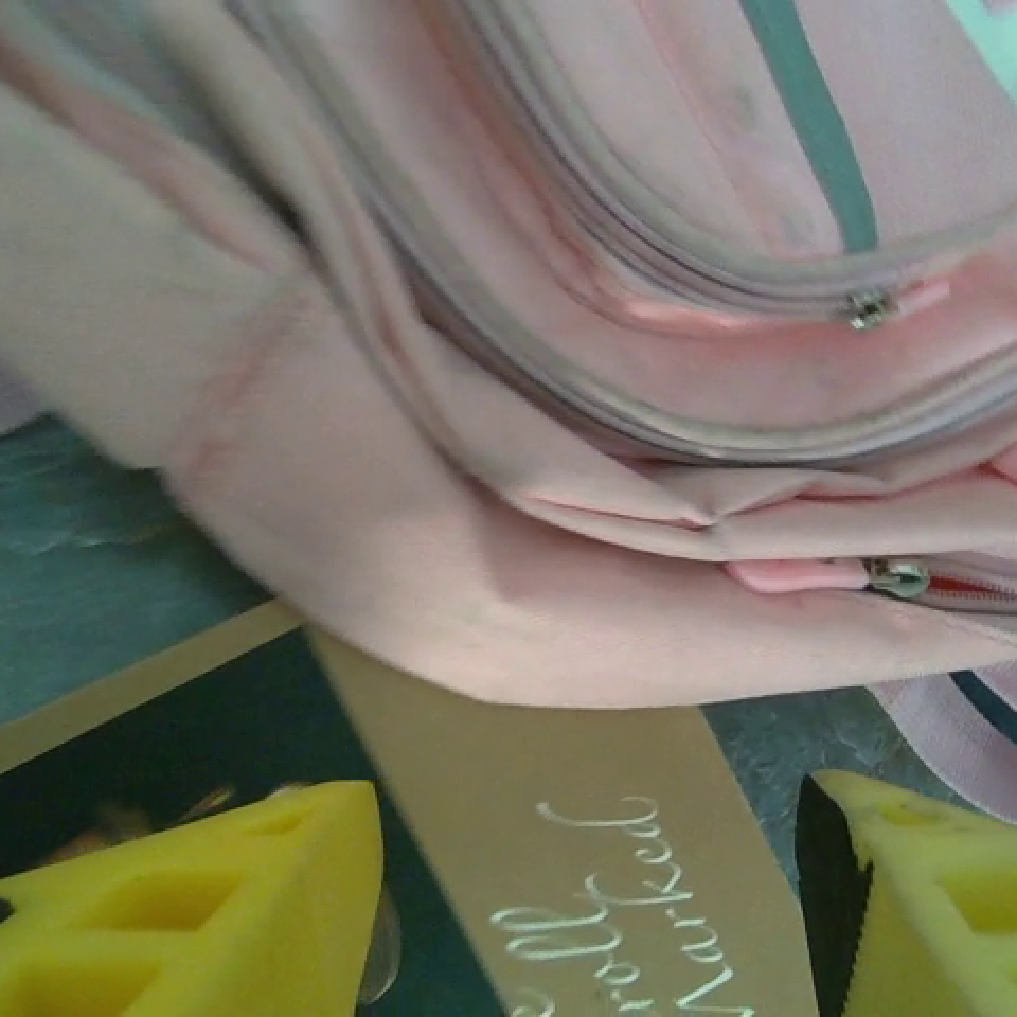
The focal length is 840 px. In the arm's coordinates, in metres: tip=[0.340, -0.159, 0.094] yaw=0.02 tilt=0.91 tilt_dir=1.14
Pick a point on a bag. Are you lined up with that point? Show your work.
Bag: pixel (437, 306)
Spot straight below the gripper: (407, 814)
Offset right in the image ~ -0.010 m, ignoring height (the point only appears right of the landing spot because of the viewpoint)
Offset up in the image ~ 0.082 m
Image right, in the arm's axes = (cos(yaw), sin(yaw)) = (cos(0.02), sin(0.02)) = (1.000, 0.020)
Image up, in the arm's axes = (-sin(yaw), cos(yaw)) = (-0.020, 1.000)
Move = offset right * image right + offset up * image up = -0.010 * (1.000, 0.020) + 0.082 * (-0.020, 1.000) = (-0.012, 0.082) m
Target = tip + move = (0.340, -0.159) + (-0.012, 0.082) = (0.328, -0.077) m
Distance to move = sqrt((-0.012)**2 + 0.082**2) = 0.083 m
Lined up (within 0.02 m)? 0.083 >= 0.02, so no
